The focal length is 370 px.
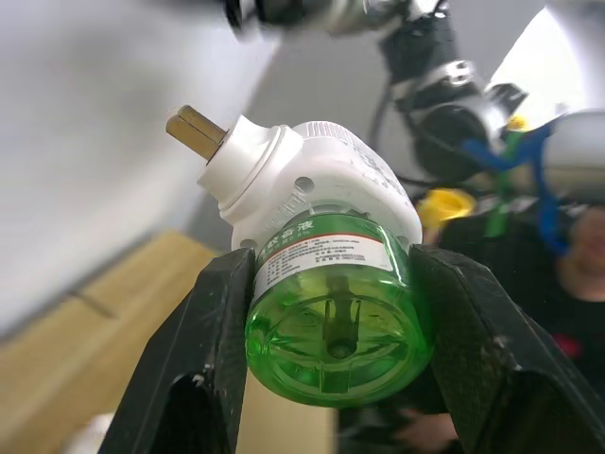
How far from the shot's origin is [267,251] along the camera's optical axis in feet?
0.291

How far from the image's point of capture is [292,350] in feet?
0.271

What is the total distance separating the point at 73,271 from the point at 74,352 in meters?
0.137

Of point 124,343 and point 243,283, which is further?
point 124,343

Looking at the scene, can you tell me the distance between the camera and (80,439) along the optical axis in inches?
9.80

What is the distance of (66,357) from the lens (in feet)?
0.973

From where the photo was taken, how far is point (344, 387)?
0.086 m

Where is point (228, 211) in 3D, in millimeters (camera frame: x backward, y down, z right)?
(-105, -3, -20)

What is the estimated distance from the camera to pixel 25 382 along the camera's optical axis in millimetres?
264

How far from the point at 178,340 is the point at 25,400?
0.276 meters

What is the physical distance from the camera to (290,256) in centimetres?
8.2

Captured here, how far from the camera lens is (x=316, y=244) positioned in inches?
3.24

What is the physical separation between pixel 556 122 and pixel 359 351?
26.6 cm

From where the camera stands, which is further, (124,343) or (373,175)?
(124,343)

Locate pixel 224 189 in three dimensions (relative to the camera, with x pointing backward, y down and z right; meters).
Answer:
(-0.103, -0.009, -0.021)

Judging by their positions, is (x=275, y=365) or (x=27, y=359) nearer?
(x=275, y=365)

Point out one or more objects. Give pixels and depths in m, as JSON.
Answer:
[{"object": "green liquid bottle", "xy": [333, 312], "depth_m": 0.077}]

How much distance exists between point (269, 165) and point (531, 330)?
0.229ft
